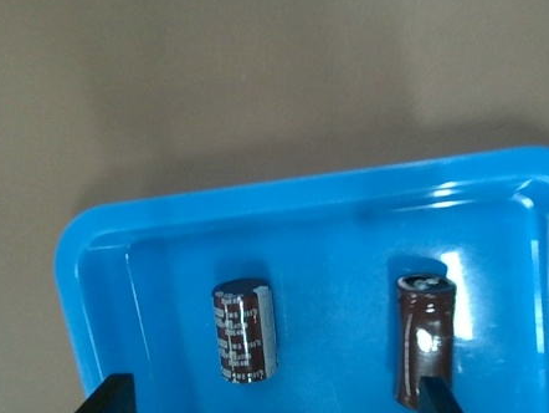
Order the spot at pixel column 426, row 360 and the spot at pixel column 83, row 411 by distance to the camera: which is closest? Format: JSON Answer: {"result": "spot at pixel column 83, row 411"}
The spot at pixel column 321, row 87 is how far from the camera (cm)? Format: JSON Answer: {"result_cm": 23.7}
Tell which is farther away: the spot at pixel column 364, row 184 or the spot at pixel column 75, row 123. Format: JSON Answer: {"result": "spot at pixel column 75, row 123"}
Give me the depth of the spot at pixel column 337, row 227. Give it in cm. Format: JSON Answer: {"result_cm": 24.5}
The spot at pixel column 338, row 271 is how far from the camera (cm)? Format: JSON Answer: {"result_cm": 25.0}
Distance, the spot at pixel column 426, row 360 to the spot at pixel column 75, row 123 (cm)? Format: JSON Answer: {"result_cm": 21.8}
